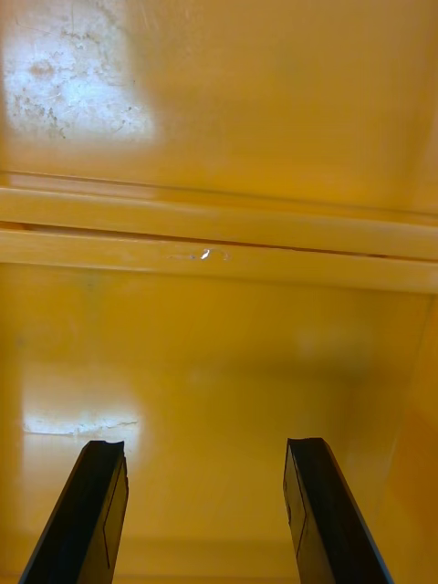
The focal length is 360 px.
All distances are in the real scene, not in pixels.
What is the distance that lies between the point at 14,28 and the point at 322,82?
0.169m

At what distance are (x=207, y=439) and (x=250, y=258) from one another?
161 millimetres

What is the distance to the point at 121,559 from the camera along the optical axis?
28.6cm

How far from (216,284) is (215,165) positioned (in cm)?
7.2

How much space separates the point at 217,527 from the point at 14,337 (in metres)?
0.214

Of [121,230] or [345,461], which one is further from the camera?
[345,461]

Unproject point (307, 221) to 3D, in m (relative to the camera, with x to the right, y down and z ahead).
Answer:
(0.042, -0.027, 0.156)

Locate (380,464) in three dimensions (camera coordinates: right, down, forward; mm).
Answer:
(130, 139, 271)

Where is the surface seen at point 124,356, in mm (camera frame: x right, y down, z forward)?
(-57, 49, 240)

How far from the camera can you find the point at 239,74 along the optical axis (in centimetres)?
19.8

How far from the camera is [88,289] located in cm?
22.7

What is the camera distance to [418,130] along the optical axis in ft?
0.686

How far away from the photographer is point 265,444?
263mm

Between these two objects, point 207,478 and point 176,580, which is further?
point 176,580

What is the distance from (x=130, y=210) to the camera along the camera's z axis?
0.152 metres

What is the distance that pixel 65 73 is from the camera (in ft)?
0.640

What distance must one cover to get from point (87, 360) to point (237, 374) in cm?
10.2

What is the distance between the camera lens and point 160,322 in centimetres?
23.5

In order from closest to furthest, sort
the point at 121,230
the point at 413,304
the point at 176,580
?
the point at 121,230 → the point at 413,304 → the point at 176,580

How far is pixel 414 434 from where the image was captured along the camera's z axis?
0.257 meters

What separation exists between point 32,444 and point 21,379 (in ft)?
0.175

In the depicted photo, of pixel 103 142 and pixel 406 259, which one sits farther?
pixel 103 142

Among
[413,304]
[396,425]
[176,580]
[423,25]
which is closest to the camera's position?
[423,25]
